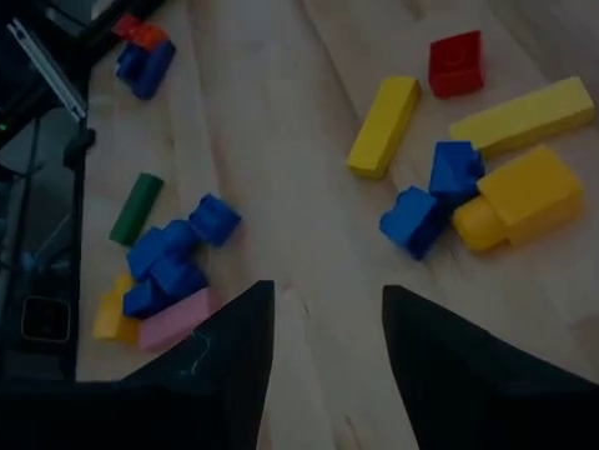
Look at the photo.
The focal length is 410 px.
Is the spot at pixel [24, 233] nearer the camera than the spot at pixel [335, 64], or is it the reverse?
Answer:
Between the spot at pixel [24, 233] and the spot at pixel [335, 64], the lens is nearest to the spot at pixel [335, 64].
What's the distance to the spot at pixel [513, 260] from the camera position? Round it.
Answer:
In this image, the depth of the spot at pixel [513, 260] is roughly 22 cm.
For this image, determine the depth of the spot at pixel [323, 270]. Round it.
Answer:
The spot at pixel [323, 270] has a depth from the camera of 28 cm.
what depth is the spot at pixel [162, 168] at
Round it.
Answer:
The photo places the spot at pixel [162, 168] at a depth of 42 cm.
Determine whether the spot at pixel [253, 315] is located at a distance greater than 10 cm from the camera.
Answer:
no
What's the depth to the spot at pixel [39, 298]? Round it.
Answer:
Along the camera's viewing axis, the spot at pixel [39, 298] is 38 cm out.
